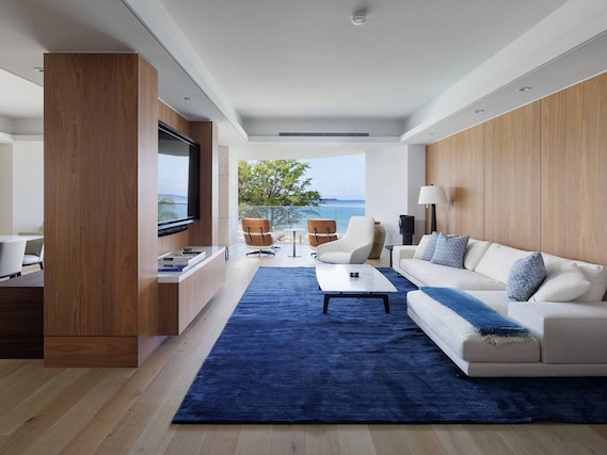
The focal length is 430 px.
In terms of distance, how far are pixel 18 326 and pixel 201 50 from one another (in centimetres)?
302

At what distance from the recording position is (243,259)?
8.70 m

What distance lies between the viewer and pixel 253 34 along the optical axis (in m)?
3.93

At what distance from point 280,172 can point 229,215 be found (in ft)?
22.9

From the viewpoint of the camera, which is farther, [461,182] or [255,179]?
[255,179]

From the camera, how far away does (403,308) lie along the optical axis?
188 inches

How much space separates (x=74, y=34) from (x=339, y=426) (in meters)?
2.90

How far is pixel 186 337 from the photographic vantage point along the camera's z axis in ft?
12.4

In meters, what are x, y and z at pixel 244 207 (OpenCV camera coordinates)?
(-1.52, -0.52, 11.09)

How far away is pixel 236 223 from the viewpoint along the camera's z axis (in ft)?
33.9

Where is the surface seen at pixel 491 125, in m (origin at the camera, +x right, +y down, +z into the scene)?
(2.45, -1.34, 5.72)

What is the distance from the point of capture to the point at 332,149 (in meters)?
9.29

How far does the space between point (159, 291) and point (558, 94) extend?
164 inches

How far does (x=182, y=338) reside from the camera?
3.76 m

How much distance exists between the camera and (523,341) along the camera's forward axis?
9.40ft

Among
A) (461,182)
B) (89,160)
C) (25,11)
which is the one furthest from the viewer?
(461,182)

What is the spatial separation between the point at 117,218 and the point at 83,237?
0.28 m

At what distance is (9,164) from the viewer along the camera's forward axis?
26.2ft

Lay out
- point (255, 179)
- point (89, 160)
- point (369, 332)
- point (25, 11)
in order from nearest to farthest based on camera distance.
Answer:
point (25, 11) → point (89, 160) → point (369, 332) → point (255, 179)

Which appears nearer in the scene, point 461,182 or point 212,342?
point 212,342

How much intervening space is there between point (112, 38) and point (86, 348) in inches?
86.1

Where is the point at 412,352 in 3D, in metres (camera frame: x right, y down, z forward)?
(0.85, 0.98, 3.42)

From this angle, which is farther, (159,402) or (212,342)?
(212,342)
